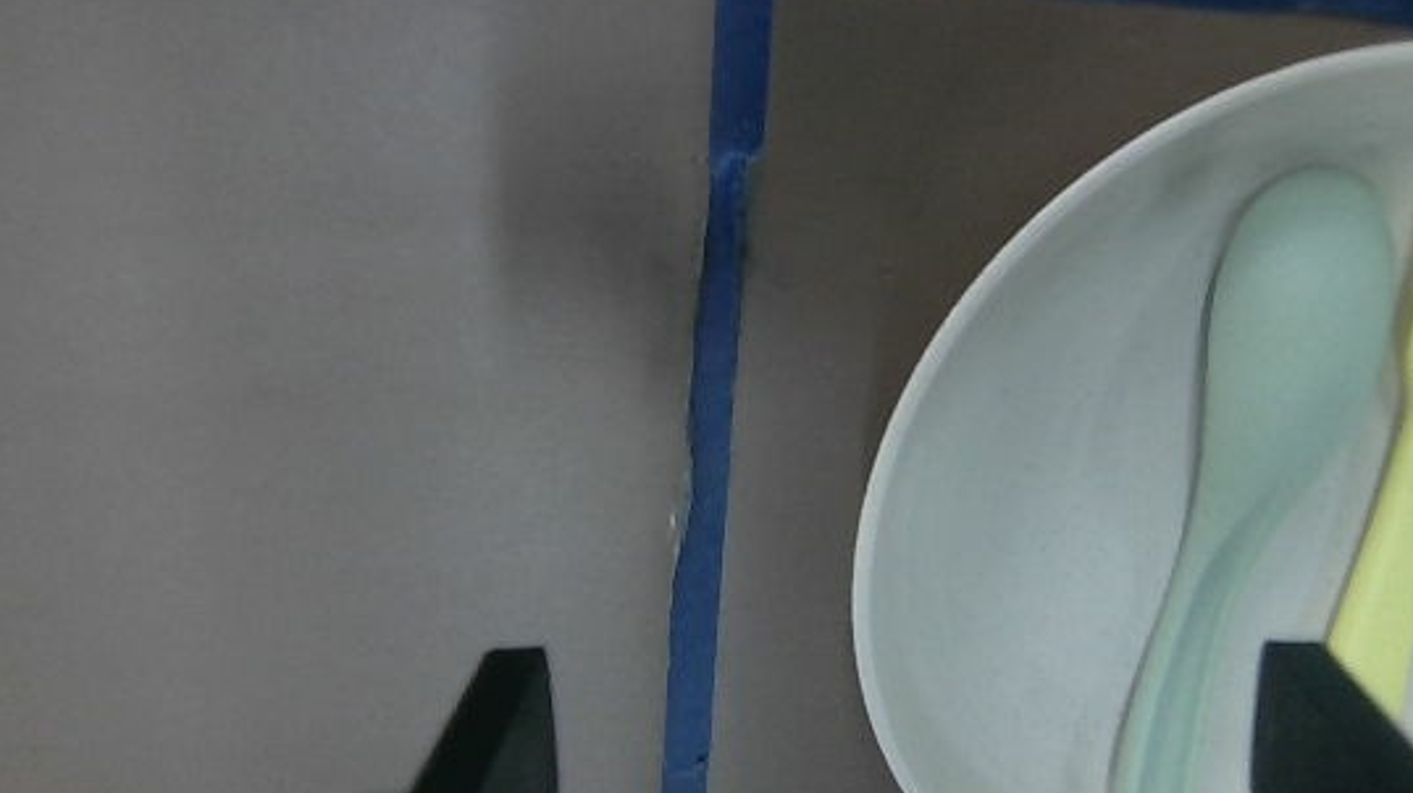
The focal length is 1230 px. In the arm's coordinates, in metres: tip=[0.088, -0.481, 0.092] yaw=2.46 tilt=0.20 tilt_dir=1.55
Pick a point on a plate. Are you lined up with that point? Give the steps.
Plate: at (1030, 481)
Going straight down, the gripper lands at: (823, 413)
Gap right in the picture ~ 0.041 m
Gap up in the picture ~ -0.016 m
Picture right, in the arm's axes = (cos(yaw), sin(yaw)) = (cos(2.46), sin(2.46)) = (-0.777, 0.630)
Picture up, in the arm's axes = (-sin(yaw), cos(yaw)) = (-0.630, -0.777)
Move = gap right * picture right + gap up * picture up = 0.041 * (-0.777, 0.630) + (-0.016) * (-0.630, -0.777) = (-0.022, 0.038) m
New position = tip + move = (0.088, -0.481) + (-0.022, 0.038) = (0.066, -0.443) m
Distance to move = sqrt((-0.022)**2 + 0.038**2) = 0.044 m
Lined up (within 0.02 m)? 0.044 >= 0.02, so no
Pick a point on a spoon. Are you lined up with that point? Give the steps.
Spoon: at (1304, 284)
Going straight down, the gripper lands at: (823, 413)
Gap right in the picture ~ 0.088 m
Gap up in the picture ~ 0.026 m
Picture right, in the arm's axes = (cos(yaw), sin(yaw)) = (cos(2.46), sin(2.46)) = (-0.777, 0.630)
Picture up, in the arm's axes = (-sin(yaw), cos(yaw)) = (-0.630, -0.777)
Move = gap right * picture right + gap up * picture up = 0.088 * (-0.777, 0.630) + 0.026 * (-0.630, -0.777) = (-0.085, 0.035) m
New position = tip + move = (0.088, -0.481) + (-0.085, 0.035) = (0.003, -0.446) m
Distance to move = sqrt((-0.085)**2 + 0.035**2) = 0.092 m
Lined up (within 0.02 m)? 0.092 >= 0.02, so no
